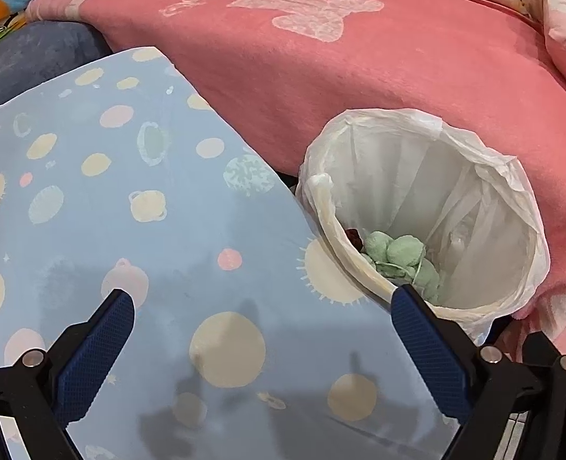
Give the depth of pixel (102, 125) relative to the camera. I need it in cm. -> It's 32.5 cm away.
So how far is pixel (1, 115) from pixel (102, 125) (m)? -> Roughly 0.232 m in a straight line.
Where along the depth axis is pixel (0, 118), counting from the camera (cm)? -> Approximately 33.2 cm.
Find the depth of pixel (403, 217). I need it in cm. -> 44.7 cm from the camera.
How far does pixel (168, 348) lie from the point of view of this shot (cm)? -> That's 20.5 cm.
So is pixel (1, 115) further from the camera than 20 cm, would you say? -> yes
